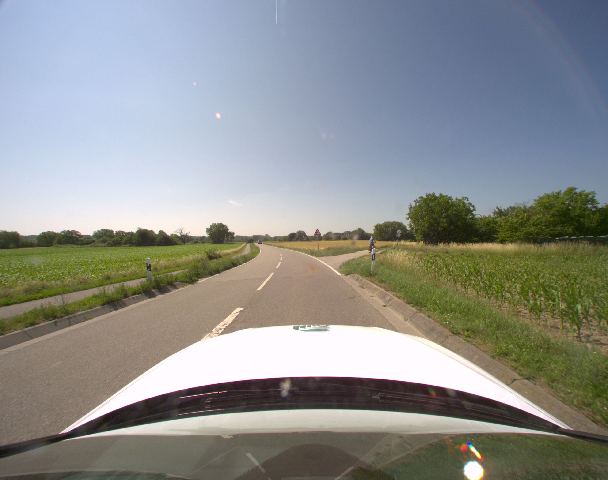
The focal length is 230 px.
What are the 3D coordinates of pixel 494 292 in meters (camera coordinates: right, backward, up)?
(5.78, -7.07, -1.67)

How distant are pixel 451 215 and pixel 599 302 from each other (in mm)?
42287

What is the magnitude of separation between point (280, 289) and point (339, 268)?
16.9ft

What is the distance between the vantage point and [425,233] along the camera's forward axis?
4354 cm

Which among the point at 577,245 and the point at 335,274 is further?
the point at 577,245

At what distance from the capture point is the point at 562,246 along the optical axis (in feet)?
69.5

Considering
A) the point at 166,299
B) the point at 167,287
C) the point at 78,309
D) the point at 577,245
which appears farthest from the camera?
the point at 577,245

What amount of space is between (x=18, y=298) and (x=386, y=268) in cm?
1333

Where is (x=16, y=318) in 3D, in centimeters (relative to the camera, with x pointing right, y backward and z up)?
(-626, -488, -169)

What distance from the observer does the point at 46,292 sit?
8188mm

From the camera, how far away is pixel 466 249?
908 inches

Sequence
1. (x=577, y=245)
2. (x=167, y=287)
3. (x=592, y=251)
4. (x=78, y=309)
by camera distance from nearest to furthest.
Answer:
(x=78, y=309) < (x=167, y=287) < (x=592, y=251) < (x=577, y=245)

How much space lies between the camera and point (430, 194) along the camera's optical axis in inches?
1789

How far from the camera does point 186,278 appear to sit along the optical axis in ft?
32.2

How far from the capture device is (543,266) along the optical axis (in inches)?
489

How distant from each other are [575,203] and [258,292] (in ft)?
173

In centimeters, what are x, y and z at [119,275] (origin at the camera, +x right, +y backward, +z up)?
(-1000, -1204, -193)

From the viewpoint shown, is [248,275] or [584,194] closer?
[248,275]

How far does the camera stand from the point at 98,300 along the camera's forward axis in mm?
5900

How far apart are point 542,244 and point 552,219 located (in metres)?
20.6

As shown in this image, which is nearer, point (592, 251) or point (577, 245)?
point (592, 251)

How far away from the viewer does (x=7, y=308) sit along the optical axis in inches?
252

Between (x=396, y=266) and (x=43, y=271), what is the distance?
2713 centimetres
